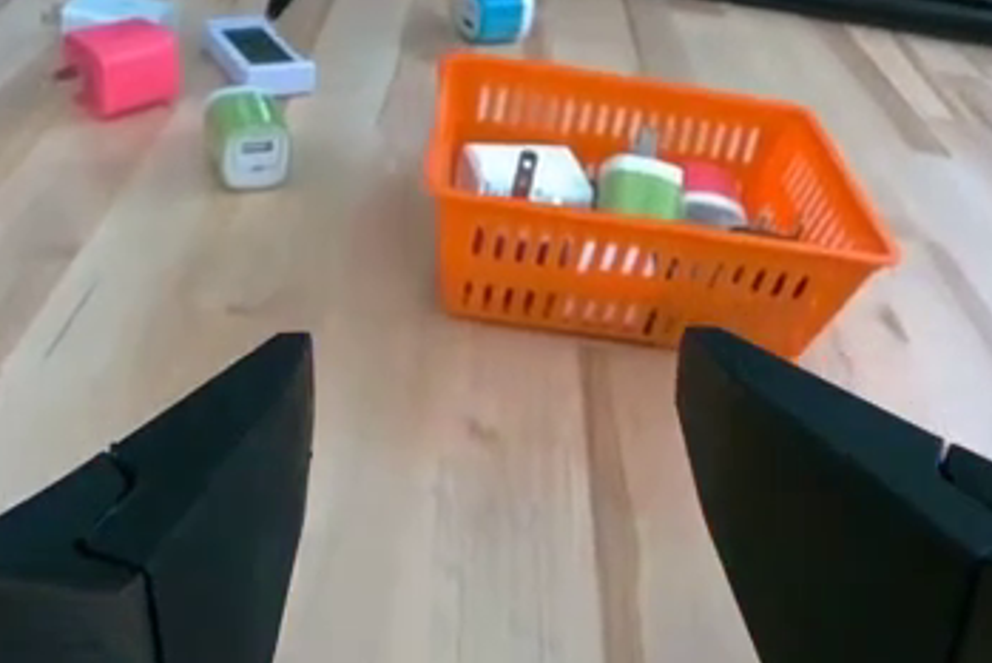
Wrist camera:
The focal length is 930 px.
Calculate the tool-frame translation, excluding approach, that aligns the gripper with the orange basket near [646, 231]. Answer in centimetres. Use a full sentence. The in-plane displacement from the gripper axis to the orange basket near [646, 231] amounts to 5.7 centimetres to the right and 5.0 centimetres down.
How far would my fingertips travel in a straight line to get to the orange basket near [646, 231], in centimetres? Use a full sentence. The gap from the gripper tips to the orange basket near [646, 231] is around 19.3 centimetres.
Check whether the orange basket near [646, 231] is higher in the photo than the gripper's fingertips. Yes.
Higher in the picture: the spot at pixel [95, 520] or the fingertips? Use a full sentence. The fingertips are higher in the picture.
